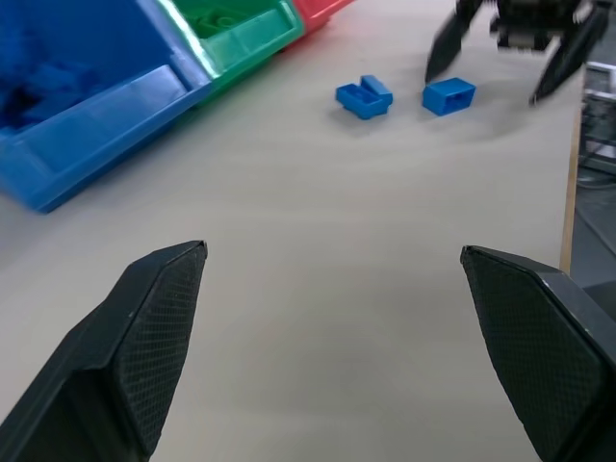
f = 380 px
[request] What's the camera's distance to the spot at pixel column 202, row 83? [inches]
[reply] 8.8
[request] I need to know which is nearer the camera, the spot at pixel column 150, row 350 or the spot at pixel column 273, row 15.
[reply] spot at pixel column 150, row 350
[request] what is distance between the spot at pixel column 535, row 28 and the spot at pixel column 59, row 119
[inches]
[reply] 11.8
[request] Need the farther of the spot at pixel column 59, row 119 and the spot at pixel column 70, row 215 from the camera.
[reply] spot at pixel column 70, row 215
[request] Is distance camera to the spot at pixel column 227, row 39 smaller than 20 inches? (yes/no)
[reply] yes
